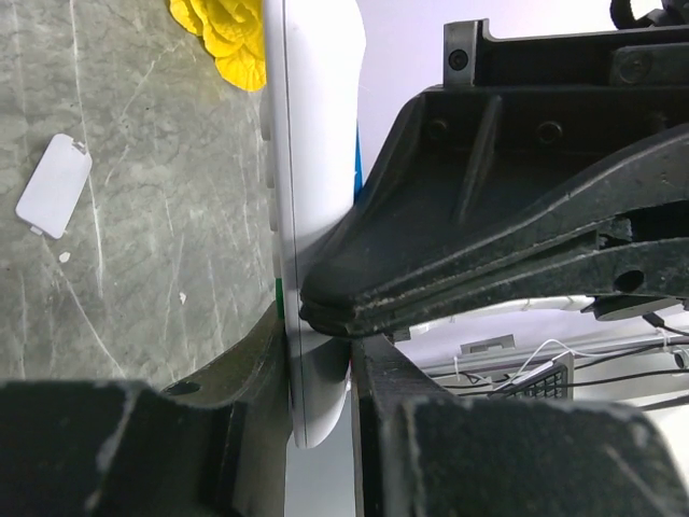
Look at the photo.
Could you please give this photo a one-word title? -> Grip
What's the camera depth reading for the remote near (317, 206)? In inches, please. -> About 3.4 inches
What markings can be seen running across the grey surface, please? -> Thin, pale, vein-like lines
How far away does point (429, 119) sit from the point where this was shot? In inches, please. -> About 4.8 inches
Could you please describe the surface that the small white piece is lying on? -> It is lying on a grey, marble-look surface.
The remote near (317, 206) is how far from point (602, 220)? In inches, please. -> About 2.5 inches
